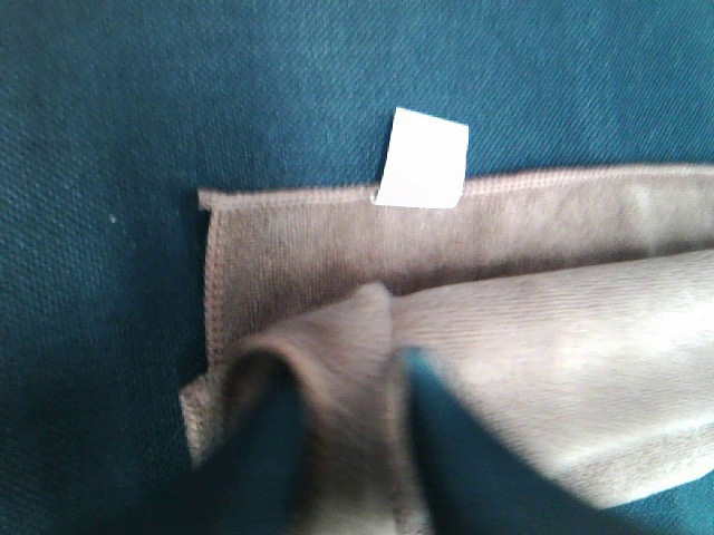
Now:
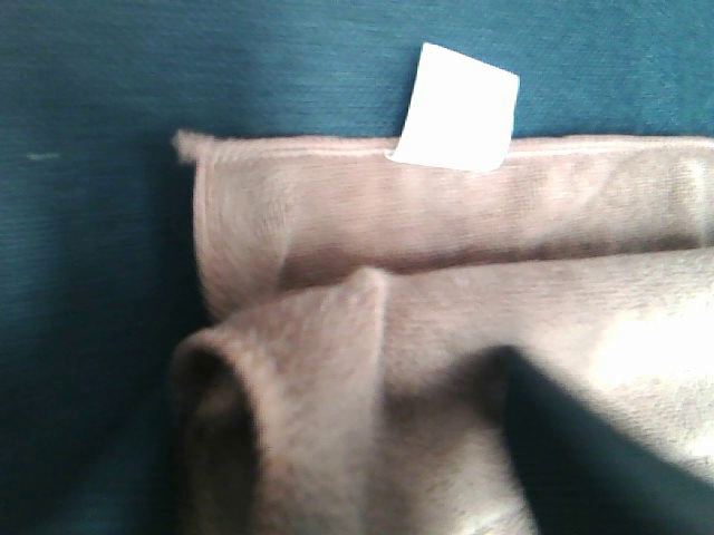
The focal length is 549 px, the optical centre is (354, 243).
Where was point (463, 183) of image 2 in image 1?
[434, 218]
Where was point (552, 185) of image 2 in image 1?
[509, 215]
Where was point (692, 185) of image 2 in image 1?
[636, 207]
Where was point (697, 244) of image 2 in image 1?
[647, 255]
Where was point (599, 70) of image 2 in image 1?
[546, 119]
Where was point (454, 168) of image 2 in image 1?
[426, 206]
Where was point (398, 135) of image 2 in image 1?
[379, 184]
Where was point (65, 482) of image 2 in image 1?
on the gripper
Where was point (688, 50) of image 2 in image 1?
[628, 94]
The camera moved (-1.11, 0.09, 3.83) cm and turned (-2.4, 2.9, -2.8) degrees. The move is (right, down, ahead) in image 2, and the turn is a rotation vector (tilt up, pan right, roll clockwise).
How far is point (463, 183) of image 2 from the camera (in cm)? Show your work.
Match in image 1: (434, 218)
Lens distortion: small
Without the rotation = (434, 218) rotated by (2.4, -2.9, 2.8) degrees = (408, 198)
Disparity in x = 408 − 463 = -55 px
Pixels from centre = 408 − 354 = 54 px
Depth = (focal length × move right − pixels from centre × move ahead) ÷ disparity = (549 × (-1.11) − 54 × 3.83) ÷ (-55) = (-609.39 − 206.82) ÷ (-55) = -816.21 ÷ (-55) = 14.8 cm
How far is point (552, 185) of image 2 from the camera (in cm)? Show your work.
Match in image 1: (509, 215)
Lens distortion: small
Without the rotation = (509, 215) rotated by (2.4, -2.9, 2.8) degrees = (482, 199)
Disparity in x = 482 − 552 = -70 px
Pixels from centre = 482 − 354 = 128 px
Depth = (focal length × move right − pixels from centre × move ahead) ÷ disparity = (549 × (-1.11) − 128 × 3.83) ÷ (-70) = (-609.39 − 490.24) ÷ (-70) = -1099.63 ÷ (-70) = 15.7 cm
